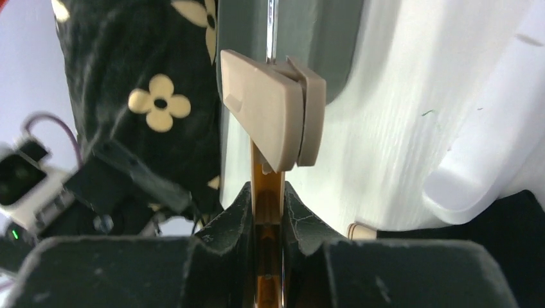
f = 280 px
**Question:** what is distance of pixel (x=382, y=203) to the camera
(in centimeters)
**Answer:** 23.0 centimeters.

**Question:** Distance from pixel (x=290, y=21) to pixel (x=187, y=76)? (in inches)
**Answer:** 10.6 inches.

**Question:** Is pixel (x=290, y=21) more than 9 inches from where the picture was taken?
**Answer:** Yes.

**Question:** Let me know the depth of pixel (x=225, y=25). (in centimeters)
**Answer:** 40.8 centimeters.

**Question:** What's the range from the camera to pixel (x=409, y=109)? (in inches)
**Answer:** 8.0 inches.

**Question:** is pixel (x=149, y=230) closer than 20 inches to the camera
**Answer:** Yes.

